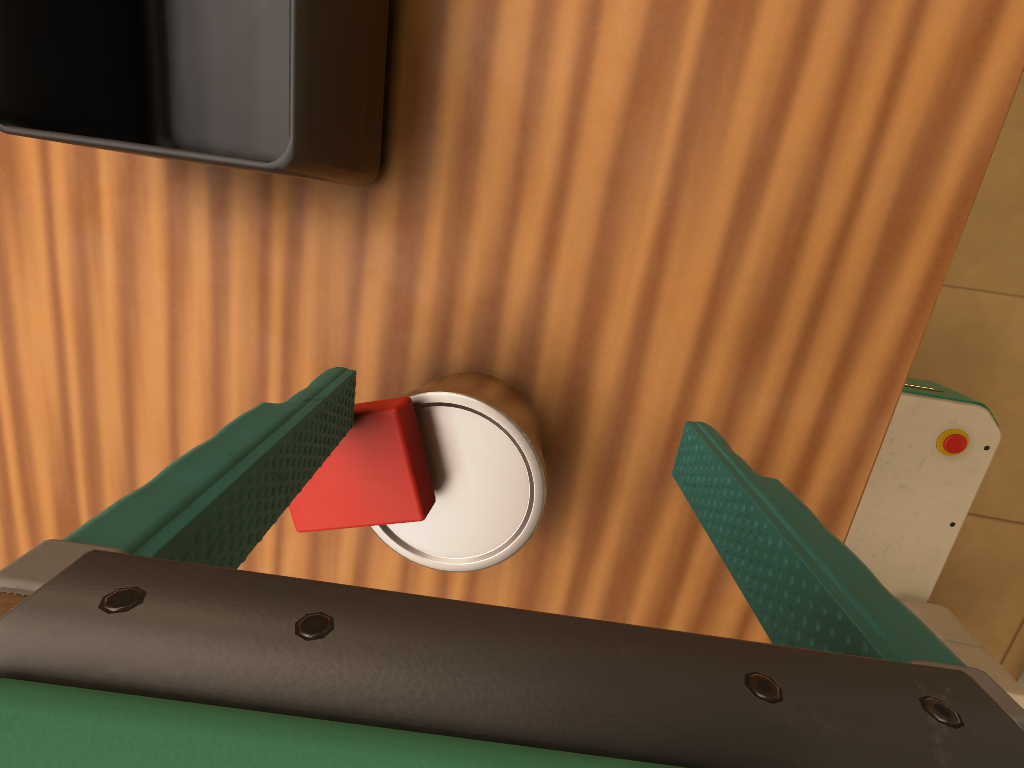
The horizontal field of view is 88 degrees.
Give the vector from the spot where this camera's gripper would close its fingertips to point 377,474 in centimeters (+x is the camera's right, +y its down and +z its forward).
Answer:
(-5.7, 2.1, 0.5)

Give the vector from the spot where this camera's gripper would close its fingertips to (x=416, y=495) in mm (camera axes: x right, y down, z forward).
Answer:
(-41, 30, 6)

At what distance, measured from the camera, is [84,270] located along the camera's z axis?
0.948 feet

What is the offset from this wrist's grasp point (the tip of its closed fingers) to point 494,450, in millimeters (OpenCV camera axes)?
(-10, 13, 18)

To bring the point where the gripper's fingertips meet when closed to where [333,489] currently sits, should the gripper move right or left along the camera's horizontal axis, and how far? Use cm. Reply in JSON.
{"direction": "left", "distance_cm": 7.7}

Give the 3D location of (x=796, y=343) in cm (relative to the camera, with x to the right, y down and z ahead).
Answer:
(13.4, -1.9, 24.8)

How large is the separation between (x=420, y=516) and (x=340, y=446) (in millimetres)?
43

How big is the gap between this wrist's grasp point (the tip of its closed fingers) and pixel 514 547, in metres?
0.064

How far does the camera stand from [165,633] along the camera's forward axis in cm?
6.2

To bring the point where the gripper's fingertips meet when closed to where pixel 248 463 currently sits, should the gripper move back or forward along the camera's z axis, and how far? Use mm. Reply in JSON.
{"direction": "back", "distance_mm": 84}

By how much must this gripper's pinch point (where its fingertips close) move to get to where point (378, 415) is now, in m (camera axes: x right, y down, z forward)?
(-0.055, -0.003, -0.002)

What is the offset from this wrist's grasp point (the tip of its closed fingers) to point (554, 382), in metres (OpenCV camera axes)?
(0.019, -0.016, 0.062)

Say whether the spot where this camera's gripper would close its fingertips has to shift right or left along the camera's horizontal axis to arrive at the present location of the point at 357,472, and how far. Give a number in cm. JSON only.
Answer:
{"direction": "left", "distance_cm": 6.5}

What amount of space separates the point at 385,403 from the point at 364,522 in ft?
0.169

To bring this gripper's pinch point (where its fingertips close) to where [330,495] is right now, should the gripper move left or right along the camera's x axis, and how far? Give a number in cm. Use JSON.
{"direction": "left", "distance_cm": 7.8}

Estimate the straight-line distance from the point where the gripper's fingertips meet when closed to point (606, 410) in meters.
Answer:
0.078

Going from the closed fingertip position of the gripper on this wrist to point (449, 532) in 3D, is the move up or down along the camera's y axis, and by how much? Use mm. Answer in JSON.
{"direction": "down", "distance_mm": 52}

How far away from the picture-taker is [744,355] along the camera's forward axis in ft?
0.831

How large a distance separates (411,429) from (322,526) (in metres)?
0.059

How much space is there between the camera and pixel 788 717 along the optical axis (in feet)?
0.212
